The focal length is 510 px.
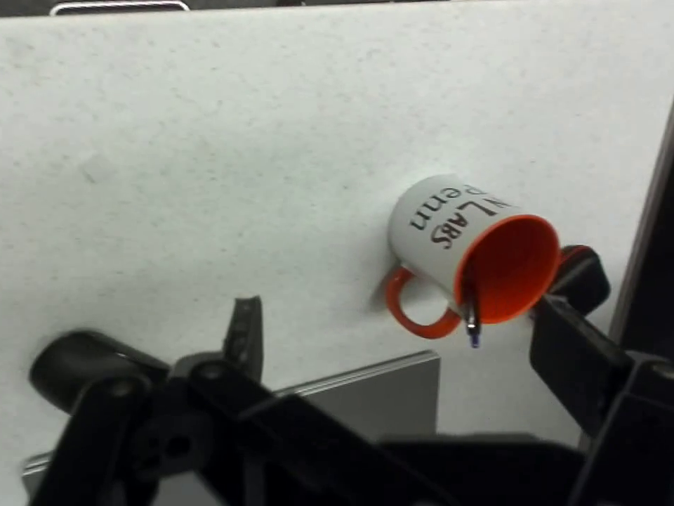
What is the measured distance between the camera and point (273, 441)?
0.087 meters

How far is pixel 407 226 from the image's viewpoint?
0.406 m

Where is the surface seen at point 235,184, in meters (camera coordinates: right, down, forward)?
(-0.073, -0.049, 0.366)

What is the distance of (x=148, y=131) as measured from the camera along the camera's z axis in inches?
12.97

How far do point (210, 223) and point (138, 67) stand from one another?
0.115 m

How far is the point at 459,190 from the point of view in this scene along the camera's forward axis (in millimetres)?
397

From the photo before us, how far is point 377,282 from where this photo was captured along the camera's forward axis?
1.477ft

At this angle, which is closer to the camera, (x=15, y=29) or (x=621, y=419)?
(x=621, y=419)

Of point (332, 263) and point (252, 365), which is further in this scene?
point (332, 263)

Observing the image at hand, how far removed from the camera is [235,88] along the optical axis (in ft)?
1.117

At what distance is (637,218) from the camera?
0.542 metres

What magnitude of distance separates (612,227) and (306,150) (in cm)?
33.6

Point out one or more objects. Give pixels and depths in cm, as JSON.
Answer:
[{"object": "mug", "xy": [432, 218], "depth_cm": 38.4}]

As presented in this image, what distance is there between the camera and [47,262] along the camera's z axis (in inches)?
13.23

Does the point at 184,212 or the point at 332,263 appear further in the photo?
the point at 332,263

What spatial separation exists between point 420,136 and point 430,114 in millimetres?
18

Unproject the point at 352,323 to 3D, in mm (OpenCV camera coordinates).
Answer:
(13, 62, 457)

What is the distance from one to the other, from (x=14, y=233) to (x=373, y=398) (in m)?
0.334
